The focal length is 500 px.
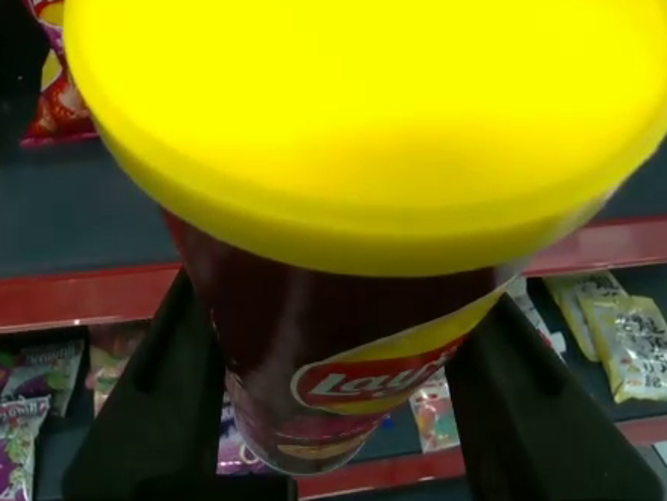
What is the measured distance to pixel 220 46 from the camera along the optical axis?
0.048 metres

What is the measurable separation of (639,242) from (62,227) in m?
0.441

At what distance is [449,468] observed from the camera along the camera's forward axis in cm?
68.6

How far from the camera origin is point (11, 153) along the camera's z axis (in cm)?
44.1

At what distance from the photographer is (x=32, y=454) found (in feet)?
1.986

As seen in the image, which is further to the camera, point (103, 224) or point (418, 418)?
point (418, 418)

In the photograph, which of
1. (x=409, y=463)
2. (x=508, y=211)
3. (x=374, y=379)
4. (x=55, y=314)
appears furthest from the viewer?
(x=409, y=463)

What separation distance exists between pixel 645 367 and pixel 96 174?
810 millimetres

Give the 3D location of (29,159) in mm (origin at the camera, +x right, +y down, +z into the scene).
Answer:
(-279, -84, 434)

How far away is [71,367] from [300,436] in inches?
29.08

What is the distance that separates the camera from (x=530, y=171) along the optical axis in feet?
0.149

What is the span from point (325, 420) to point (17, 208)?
390 millimetres

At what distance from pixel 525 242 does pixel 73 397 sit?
2.562 feet

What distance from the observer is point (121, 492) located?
0.061 metres

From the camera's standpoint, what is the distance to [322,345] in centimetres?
6.4

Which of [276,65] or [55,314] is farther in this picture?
[55,314]

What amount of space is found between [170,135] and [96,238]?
1.151ft

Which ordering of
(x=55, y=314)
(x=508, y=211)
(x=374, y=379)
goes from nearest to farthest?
1. (x=508, y=211)
2. (x=374, y=379)
3. (x=55, y=314)

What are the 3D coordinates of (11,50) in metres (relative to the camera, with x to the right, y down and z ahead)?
(-0.332, -0.207, 0.488)

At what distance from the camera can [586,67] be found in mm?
51

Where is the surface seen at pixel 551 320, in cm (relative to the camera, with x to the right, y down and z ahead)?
(36.1, 11.7, 84.8)

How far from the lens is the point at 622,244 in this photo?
0.392m

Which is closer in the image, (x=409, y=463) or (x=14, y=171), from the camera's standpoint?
(x=14, y=171)
